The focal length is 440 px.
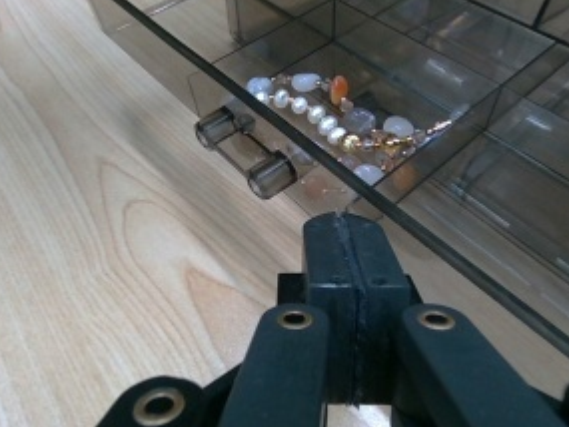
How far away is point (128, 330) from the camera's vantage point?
0.467ft

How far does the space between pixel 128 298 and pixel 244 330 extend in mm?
42

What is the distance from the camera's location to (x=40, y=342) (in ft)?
0.463

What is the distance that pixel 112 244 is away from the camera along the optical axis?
0.537 feet

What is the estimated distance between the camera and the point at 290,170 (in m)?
0.122

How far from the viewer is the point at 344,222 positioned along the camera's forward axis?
9.8 centimetres

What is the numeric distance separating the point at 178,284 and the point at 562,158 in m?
0.172

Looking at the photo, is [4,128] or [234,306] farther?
[4,128]

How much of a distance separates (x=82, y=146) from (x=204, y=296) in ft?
0.322

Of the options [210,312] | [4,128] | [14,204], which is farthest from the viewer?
[4,128]

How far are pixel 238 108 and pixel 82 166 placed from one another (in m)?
0.095

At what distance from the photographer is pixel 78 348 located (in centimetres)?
13.9

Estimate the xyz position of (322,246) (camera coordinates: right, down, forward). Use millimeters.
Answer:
(8, 7, 88)

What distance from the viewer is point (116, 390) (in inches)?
5.15

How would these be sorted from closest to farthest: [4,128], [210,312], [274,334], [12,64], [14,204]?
[274,334]
[210,312]
[14,204]
[4,128]
[12,64]

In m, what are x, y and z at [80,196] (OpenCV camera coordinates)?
(-0.083, -0.007, 0.179)

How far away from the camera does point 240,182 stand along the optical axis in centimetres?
18.1

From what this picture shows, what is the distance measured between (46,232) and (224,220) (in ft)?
0.222

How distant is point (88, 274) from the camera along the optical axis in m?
0.156

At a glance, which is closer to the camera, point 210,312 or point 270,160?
point 270,160

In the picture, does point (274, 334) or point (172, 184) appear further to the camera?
point (172, 184)

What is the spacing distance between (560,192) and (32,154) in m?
0.227

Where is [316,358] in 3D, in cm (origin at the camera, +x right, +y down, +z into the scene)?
(0.5, 2.0, 6.0)
